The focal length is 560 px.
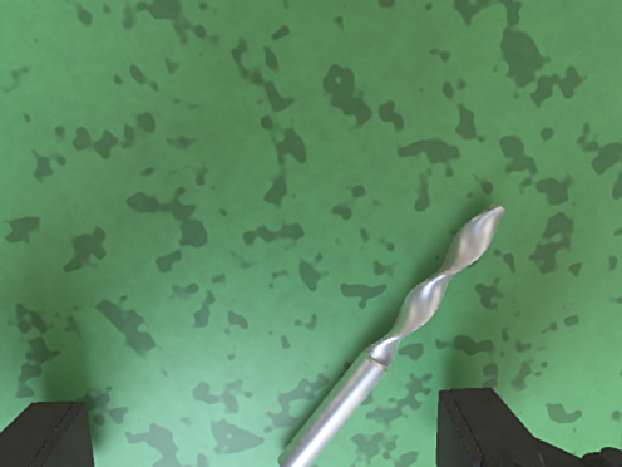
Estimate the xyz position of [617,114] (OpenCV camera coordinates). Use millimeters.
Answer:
(62, -24, 112)

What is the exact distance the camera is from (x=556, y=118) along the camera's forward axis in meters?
0.112

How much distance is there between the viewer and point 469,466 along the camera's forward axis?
0.323ft

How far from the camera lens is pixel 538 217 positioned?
0.117m

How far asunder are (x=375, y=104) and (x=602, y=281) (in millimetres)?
64

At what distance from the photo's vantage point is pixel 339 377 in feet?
0.408

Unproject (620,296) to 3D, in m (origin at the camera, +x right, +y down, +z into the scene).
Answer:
(0.068, 0.014, 0.123)

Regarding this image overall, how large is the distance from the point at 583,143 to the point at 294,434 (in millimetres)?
89

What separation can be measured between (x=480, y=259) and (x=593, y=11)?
5.3cm

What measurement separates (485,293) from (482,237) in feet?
0.050

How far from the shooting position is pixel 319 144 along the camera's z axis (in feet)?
0.364

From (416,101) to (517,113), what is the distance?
0.067 ft

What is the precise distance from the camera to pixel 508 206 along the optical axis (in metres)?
0.116

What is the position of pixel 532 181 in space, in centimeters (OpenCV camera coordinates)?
(4.6, -1.1, 11.5)

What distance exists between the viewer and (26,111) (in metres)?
0.106

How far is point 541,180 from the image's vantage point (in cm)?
11.5

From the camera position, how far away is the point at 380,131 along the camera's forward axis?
0.111m

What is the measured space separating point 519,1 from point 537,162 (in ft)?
0.103
